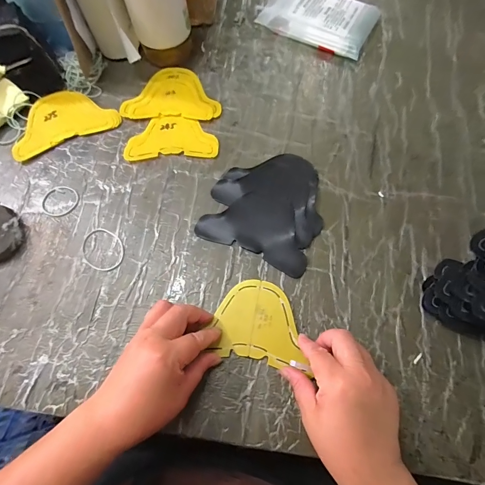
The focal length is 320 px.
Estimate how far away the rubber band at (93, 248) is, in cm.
39.3
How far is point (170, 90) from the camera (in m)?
0.479
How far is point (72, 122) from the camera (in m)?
0.461
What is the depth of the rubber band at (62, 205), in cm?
42.1
